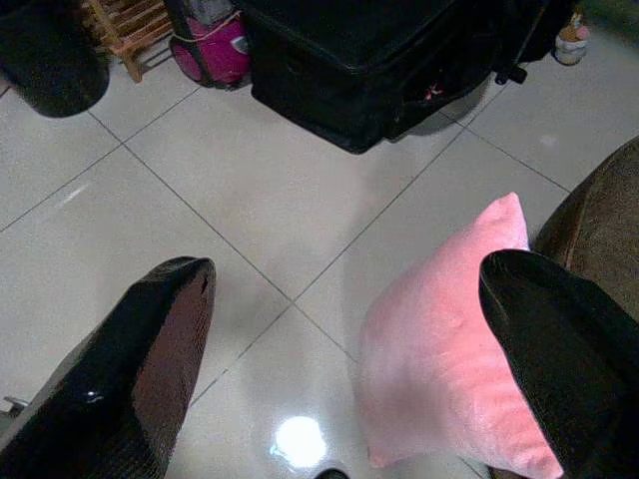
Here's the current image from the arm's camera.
(1) Would pixel 273,188 be more than 90 inches from the camera in this shot? (Y/N)
Solution: N
(2) the pillow at 449,349 or pixel 107,187 nearer to camera
Solution: pillow at 449,349
(3) I want the one farther from the camera, pixel 622,190 or pixel 278,156.
Solution: pixel 278,156
(4) Depth reading at pixel 295,70 (inches)? Number only.
Solution: 32.5
(5) What's the distance from my viewpoint to pixel 488,132 (inches)? Number only.
Solution: 36.6
(6) Quick check: how far is the pillow at 449,349 from pixel 273,188 (inches)? Number only.
Solution: 23.3
